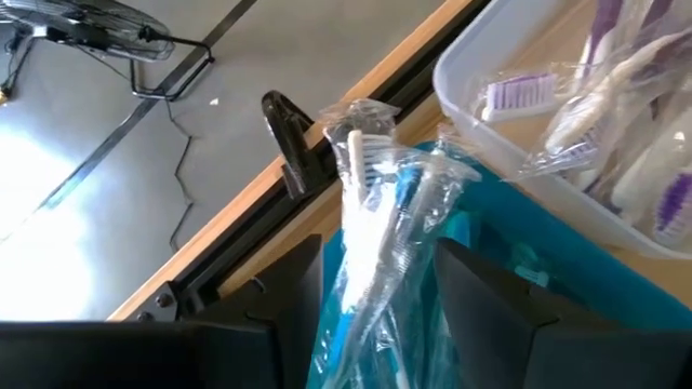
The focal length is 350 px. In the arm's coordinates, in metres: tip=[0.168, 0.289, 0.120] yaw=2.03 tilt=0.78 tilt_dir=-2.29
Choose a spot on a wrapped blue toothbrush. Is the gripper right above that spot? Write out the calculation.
Wrapped blue toothbrush: at (373, 232)
Spot straight below the gripper: (400, 270)
Error right in the image ≈ -0.008 m
Error up in the image ≈ 0.013 m
Image right, in the arm's axes = (cos(yaw), sin(yaw)) = (cos(2.03), sin(2.03)) = (-0.443, 0.896)
Image up, in the arm's axes = (-sin(yaw), cos(yaw)) = (-0.896, -0.443)
Move = error right * image right + error up * image up = -0.008 * (-0.443, 0.896) + 0.013 * (-0.896, -0.443) = (-0.008, -0.013) m
New position = tip + move = (0.168, 0.289) + (-0.008, -0.013) = (0.160, 0.276) m
Distance to move = sqrt((-0.008)^2 + (-0.013)^2) = 0.015 m
Lined up (within 0.02 m)? 0.015 < 0.02, so yes
